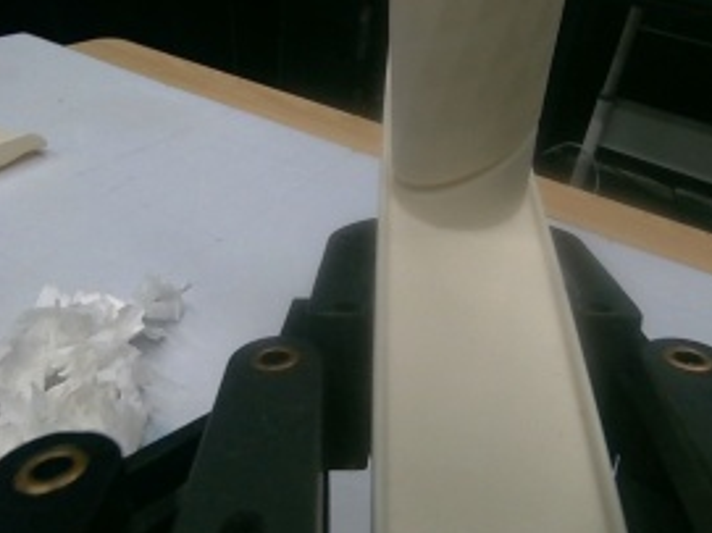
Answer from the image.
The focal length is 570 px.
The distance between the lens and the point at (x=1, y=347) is 23.8 centimeters.
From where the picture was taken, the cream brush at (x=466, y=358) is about 7.6 centimeters away.
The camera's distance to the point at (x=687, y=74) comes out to 135.0 centimeters.
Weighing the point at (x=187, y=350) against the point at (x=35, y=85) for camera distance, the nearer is the point at (x=187, y=350).
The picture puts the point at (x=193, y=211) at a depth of 36.0 centimeters.
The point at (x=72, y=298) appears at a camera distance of 28.9 centimeters.
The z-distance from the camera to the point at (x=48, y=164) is 39.3 centimeters.
